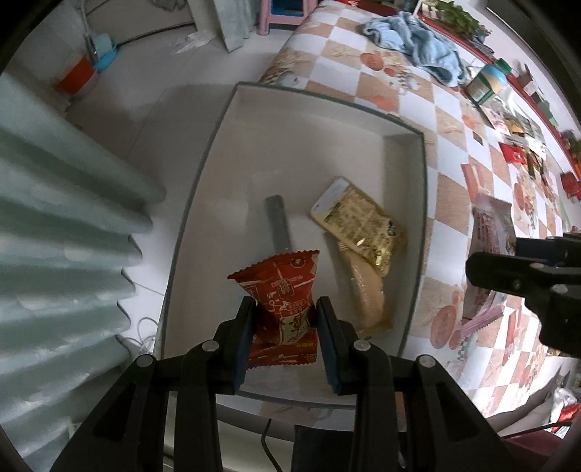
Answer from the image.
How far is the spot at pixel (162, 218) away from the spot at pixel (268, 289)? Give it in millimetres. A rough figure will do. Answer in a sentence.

A string stretched from the spot at pixel (162, 218) to the spot at pixel (268, 289) would measure 870 mm.

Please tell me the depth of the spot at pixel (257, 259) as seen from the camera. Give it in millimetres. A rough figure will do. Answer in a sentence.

The estimated depth of the spot at pixel (257, 259) from the camera is 205 mm.

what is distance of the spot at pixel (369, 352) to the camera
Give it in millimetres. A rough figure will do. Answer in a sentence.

The range from the camera to the spot at pixel (369, 352) is 74 mm.

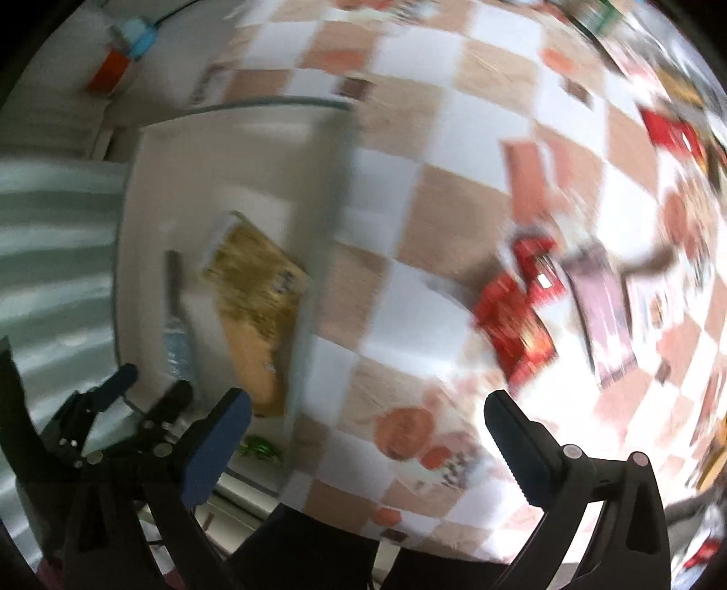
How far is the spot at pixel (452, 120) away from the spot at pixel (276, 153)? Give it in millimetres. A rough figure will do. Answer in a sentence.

A string stretched from the spot at pixel (452, 120) to the spot at pixel (276, 153) would measure 132 mm.

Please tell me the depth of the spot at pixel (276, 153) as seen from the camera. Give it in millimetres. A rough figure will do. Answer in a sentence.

The estimated depth of the spot at pixel (276, 153) from the camera is 184 mm.

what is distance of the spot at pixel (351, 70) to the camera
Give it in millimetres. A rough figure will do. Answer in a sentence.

The range from the camera to the spot at pixel (351, 70) is 164 mm.

